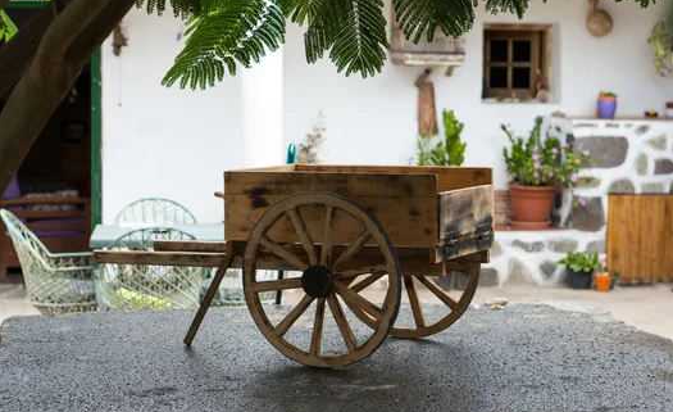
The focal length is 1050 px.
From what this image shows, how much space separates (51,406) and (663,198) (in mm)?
7182

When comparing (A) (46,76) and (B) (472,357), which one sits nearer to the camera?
(A) (46,76)

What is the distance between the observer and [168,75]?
1825 millimetres

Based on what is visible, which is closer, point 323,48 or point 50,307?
point 323,48

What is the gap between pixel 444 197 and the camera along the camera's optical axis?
12.7ft

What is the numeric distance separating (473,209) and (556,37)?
5744 mm

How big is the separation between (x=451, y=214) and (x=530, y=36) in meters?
6.16

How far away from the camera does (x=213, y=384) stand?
380 cm

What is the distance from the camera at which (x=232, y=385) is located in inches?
149

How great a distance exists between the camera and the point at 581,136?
9.25m

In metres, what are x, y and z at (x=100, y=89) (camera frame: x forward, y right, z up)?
(8.71, -1.96, 0.97)

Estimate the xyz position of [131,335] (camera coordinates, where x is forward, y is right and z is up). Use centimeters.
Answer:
(460, -90, -57)

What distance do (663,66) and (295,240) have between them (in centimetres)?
655

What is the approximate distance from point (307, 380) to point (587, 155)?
5.96 meters

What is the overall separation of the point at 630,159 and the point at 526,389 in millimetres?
6020

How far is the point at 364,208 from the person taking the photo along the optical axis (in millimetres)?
3828

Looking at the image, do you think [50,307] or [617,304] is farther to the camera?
[617,304]

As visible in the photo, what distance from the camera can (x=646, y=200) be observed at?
9447 millimetres

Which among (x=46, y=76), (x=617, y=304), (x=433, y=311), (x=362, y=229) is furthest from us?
(x=617, y=304)

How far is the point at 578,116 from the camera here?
9551 millimetres

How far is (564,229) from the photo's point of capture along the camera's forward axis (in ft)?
30.7

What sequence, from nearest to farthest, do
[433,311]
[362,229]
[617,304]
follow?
[362,229]
[433,311]
[617,304]

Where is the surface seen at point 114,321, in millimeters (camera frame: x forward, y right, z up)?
(4898, -1039, -541)
